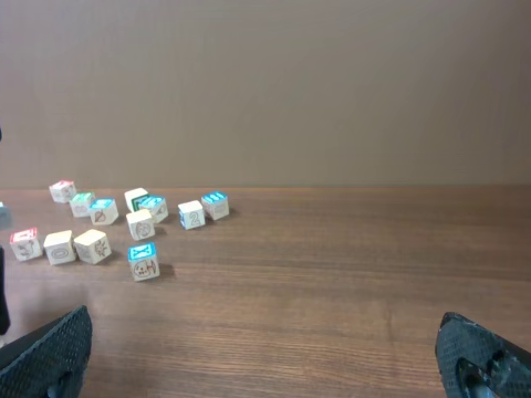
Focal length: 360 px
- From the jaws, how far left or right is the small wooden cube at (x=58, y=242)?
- left: 0.262m
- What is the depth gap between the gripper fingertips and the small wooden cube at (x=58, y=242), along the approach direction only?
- ~0.311m
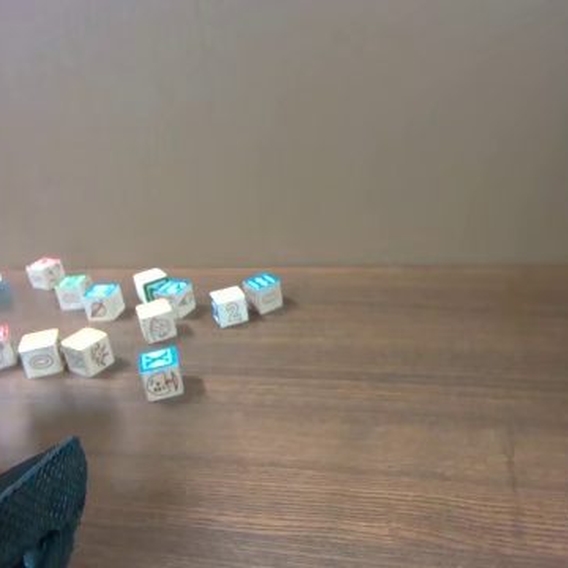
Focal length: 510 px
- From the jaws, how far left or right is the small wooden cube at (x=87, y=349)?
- left: 0.217m
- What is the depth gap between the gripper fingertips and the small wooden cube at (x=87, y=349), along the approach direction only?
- ~0.309m
